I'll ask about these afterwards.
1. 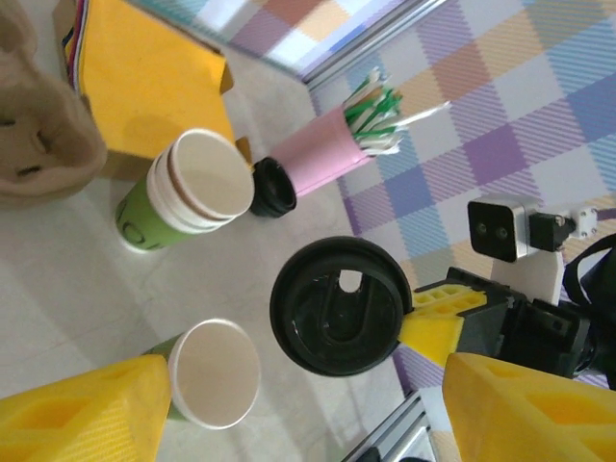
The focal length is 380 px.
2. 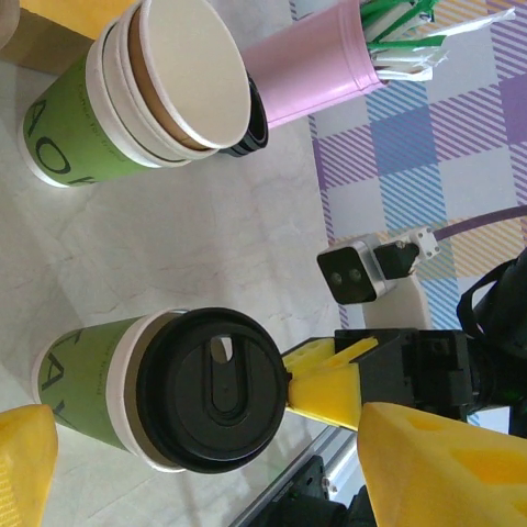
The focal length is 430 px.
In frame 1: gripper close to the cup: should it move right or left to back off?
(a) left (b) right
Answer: (b) right
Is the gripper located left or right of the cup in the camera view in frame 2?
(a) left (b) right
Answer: (b) right
